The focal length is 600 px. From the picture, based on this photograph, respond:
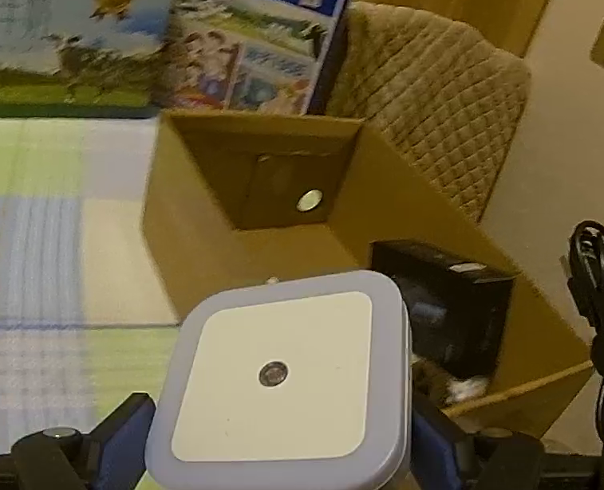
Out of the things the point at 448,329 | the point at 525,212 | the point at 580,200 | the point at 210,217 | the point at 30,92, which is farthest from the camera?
the point at 525,212

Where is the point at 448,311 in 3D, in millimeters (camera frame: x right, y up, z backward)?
(110, -50, -437)

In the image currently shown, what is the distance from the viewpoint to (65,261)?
0.483 meters

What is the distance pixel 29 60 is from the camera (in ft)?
1.974

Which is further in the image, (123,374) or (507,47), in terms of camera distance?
(507,47)

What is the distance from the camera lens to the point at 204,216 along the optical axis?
0.398 m

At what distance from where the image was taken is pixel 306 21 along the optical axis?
679 mm

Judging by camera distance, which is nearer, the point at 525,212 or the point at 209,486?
the point at 209,486

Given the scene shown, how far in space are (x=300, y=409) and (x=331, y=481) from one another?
0.064 ft

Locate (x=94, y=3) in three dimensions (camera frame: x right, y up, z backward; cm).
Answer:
(-22.8, 27.0, -59.6)

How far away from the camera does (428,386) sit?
433 mm

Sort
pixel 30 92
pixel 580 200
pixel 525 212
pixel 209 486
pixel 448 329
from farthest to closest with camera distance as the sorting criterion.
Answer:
pixel 525 212 > pixel 580 200 > pixel 30 92 > pixel 448 329 > pixel 209 486

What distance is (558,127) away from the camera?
3.148 ft

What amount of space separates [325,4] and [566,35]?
0.518 m

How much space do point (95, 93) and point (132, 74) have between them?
51mm

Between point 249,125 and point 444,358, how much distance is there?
25.9cm

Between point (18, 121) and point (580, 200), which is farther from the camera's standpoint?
point (580, 200)

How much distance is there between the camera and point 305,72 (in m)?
0.713

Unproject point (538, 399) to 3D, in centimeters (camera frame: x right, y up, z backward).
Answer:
(14.9, -9.6, -34.4)

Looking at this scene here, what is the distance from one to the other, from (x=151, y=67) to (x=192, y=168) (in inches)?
12.92

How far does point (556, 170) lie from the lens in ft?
3.168

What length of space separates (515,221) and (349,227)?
557 mm

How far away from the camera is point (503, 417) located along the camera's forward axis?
1.093 ft
